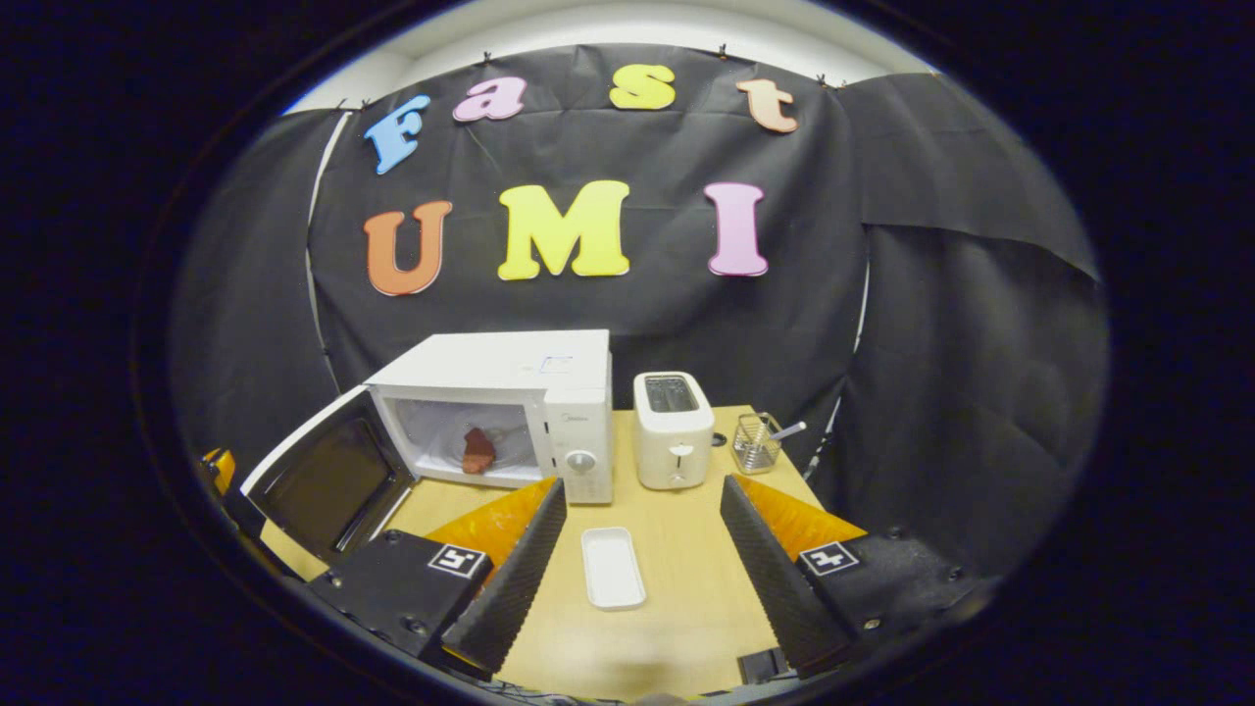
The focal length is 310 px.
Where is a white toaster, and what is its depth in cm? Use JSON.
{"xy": [672, 431], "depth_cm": 47.4}
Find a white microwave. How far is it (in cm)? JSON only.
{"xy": [510, 378], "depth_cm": 42.8}
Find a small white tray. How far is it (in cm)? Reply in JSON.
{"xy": [612, 568], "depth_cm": 35.0}
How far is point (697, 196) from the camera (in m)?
0.738
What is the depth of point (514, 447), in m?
0.559
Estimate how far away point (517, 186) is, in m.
0.691
